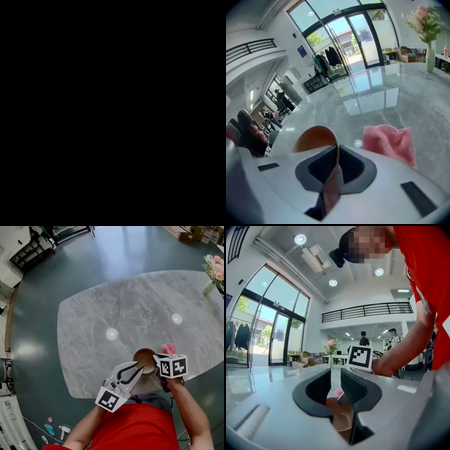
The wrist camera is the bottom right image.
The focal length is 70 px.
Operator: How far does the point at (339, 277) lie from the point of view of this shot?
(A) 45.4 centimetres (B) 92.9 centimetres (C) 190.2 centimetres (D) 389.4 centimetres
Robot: D
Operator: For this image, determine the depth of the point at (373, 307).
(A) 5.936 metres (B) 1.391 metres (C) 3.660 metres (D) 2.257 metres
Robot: C
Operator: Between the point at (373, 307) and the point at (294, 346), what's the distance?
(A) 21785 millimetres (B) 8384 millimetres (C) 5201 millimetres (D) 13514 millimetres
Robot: C
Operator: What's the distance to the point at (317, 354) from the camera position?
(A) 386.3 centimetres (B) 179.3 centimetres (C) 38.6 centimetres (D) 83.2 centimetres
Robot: A
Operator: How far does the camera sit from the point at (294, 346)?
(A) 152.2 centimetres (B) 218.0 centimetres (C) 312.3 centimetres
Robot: C
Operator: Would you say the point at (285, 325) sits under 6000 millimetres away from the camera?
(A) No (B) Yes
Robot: B
